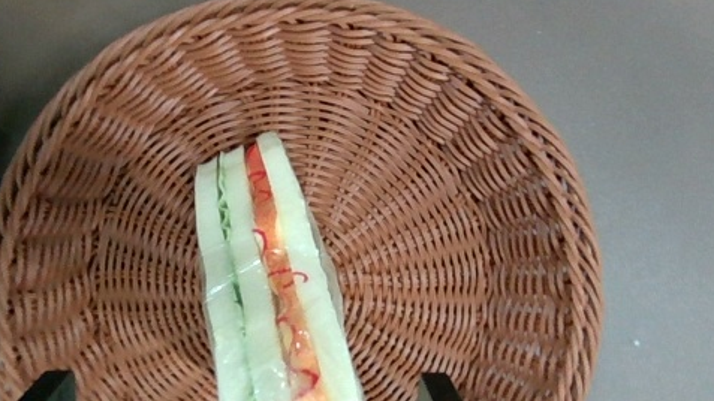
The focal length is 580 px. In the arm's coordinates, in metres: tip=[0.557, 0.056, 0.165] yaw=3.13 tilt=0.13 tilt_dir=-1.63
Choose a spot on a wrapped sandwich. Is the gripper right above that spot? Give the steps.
Wrapped sandwich: pixel (268, 313)
Spot straight below the gripper: (260, 327)
Error right in the image: about 0.003 m
Error up in the image: about 0.004 m
Image right, in the arm's axes = (cos(yaw), sin(yaw)) = (cos(3.13), sin(3.13)) = (-1.000, 0.012)
Image up, in the arm's axes = (-sin(yaw), cos(yaw)) = (-0.012, -1.000)
Move = error right * image right + error up * image up = 0.003 * (-1.000, 0.012) + 0.004 * (-0.012, -1.000) = (-0.003, -0.004) m
New position = tip + move = (0.557, 0.056) + (-0.003, -0.004) = (0.554, 0.052) m
Length of the move = sqrt((-0.003)^2 + (-0.004)^2) = 0.005 m
Lined up (within 0.02 m)? 0.005 < 0.02, so yes
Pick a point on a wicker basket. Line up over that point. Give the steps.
Wicker basket: pixel (487, 157)
Spot straight below the gripper: (260, 327)
Error right in the image: about 0.111 m
Error up in the image: about 0.066 m
Image right, in the arm's axes = (cos(yaw), sin(yaw)) = (cos(3.13), sin(3.13)) = (-1.000, 0.012)
Image up, in the arm's axes = (-sin(yaw), cos(yaw)) = (-0.012, -1.000)
Move = error right * image right + error up * image up = 0.111 * (-1.000, 0.012) + 0.066 * (-0.012, -1.000) = (-0.112, -0.065) m
New position = tip + move = (0.557, 0.056) + (-0.112, -0.065) = (0.445, -0.009) m
Length of the move = sqrt((-0.112)^2 + (-0.065)^2) = 0.129 m
Lined up before the move (within 0.02 m)? 0.129 >= 0.02, so no
